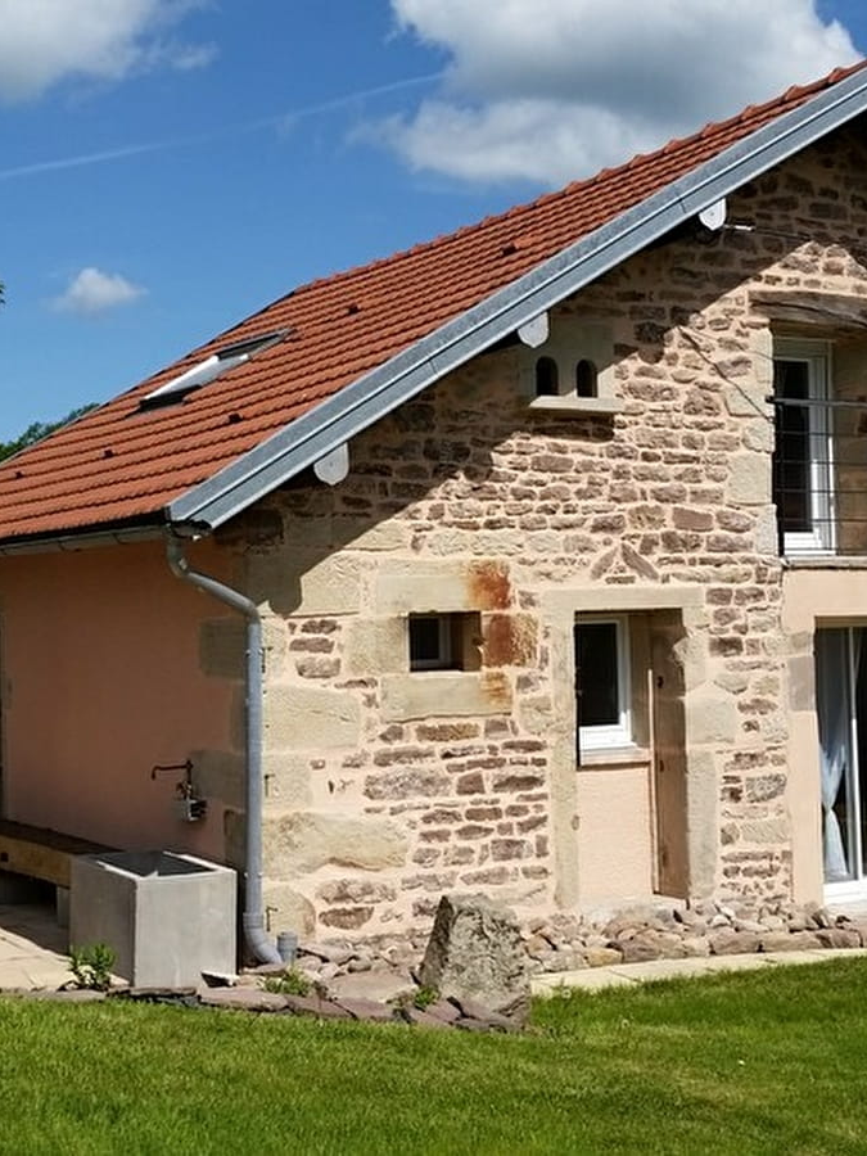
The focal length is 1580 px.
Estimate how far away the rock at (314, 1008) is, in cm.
730.1
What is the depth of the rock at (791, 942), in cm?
954.7
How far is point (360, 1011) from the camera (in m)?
7.30
